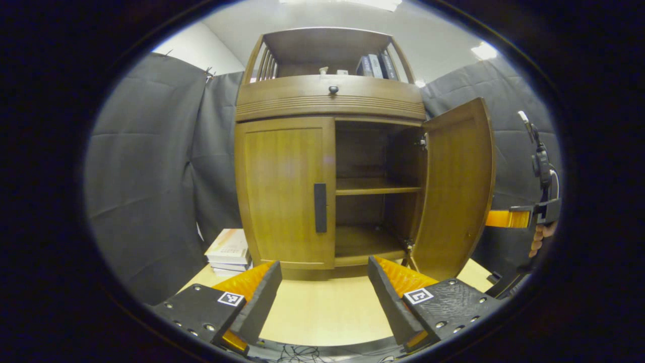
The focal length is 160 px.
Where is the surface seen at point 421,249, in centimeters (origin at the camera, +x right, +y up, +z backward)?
(33.9, -25.5, -42.9)

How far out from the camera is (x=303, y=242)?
1.613 ft

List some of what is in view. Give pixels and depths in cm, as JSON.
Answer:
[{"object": "cabinet", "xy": [330, 101], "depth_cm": 41.3}]

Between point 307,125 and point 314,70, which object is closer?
point 307,125

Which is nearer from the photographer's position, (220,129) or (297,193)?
(297,193)

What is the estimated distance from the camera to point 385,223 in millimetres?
824

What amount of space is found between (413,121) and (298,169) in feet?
1.317

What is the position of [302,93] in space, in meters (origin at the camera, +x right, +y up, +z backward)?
(-0.057, 0.304, -0.408)

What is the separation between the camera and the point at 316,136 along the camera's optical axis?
431mm

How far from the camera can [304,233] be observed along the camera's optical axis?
485 millimetres

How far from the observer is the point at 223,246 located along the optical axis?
54.4cm

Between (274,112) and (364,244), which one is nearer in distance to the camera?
(274,112)

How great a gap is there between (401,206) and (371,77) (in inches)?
23.03

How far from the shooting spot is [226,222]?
0.949 m

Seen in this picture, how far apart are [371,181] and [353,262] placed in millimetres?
373

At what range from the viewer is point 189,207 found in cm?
76.3

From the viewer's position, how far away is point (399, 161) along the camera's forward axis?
0.628 m

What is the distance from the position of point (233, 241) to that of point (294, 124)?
0.614m
